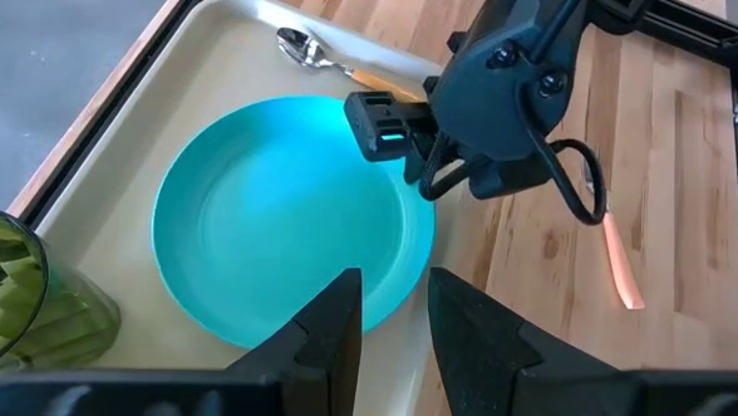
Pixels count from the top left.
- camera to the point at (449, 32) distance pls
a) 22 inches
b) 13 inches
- a
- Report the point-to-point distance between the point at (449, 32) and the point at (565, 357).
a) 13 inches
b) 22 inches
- b
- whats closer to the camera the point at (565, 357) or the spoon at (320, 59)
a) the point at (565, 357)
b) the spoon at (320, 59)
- a
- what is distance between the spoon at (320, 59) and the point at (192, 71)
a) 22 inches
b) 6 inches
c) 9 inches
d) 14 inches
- b
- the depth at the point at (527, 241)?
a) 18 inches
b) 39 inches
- a
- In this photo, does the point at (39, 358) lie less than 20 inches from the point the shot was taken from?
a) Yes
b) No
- a
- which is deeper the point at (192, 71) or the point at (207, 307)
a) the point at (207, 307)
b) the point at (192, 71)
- b
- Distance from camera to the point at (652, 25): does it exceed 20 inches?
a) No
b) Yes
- b
